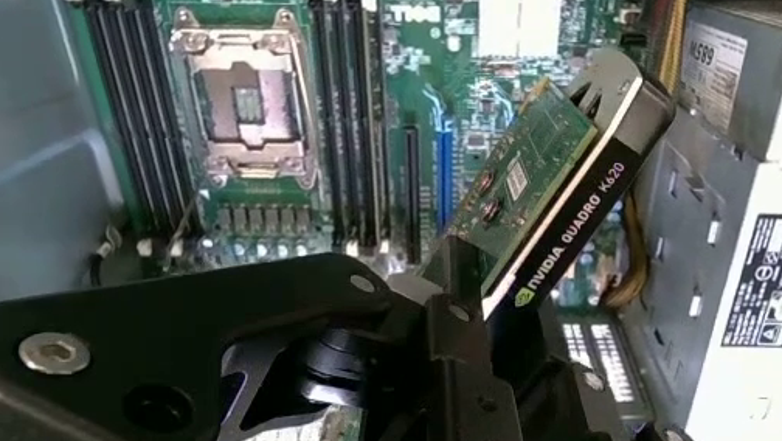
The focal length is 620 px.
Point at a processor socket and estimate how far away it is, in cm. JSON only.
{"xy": [245, 72], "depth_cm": 35.0}
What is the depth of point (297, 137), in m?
0.370
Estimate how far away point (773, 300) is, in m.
0.264
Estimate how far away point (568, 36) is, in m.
0.342
